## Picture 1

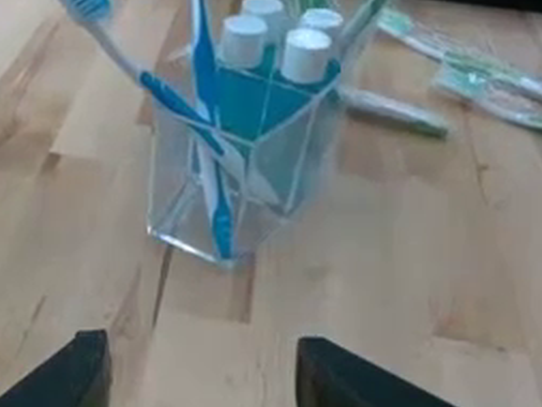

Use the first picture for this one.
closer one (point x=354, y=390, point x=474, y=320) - Point x=354, y=390
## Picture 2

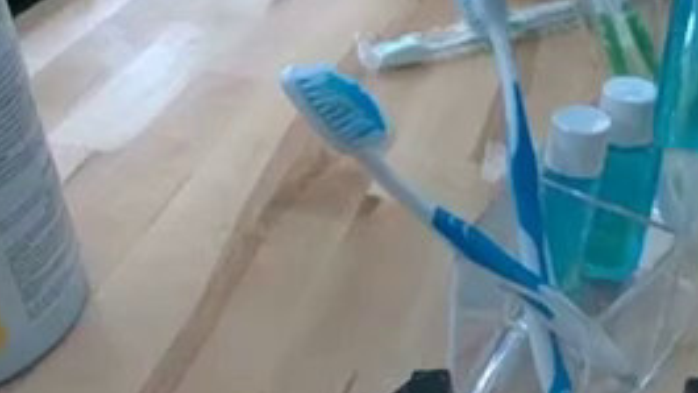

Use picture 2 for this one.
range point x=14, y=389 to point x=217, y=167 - 15.8 cm
